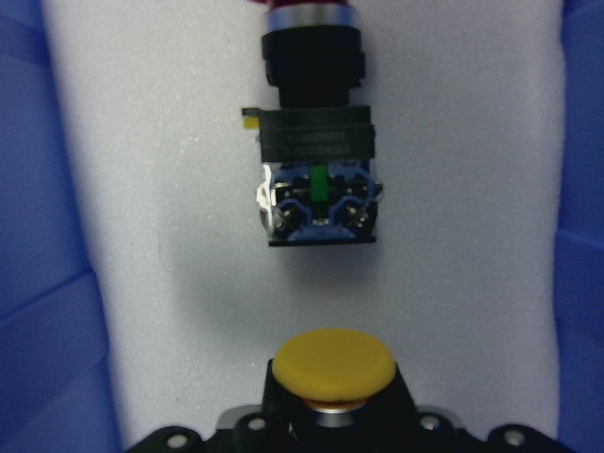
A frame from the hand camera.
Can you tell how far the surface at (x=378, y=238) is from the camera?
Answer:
159 millimetres
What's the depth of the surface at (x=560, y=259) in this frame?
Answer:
154 millimetres
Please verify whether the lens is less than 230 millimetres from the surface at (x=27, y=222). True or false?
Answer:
true
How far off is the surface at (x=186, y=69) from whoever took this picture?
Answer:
148 millimetres
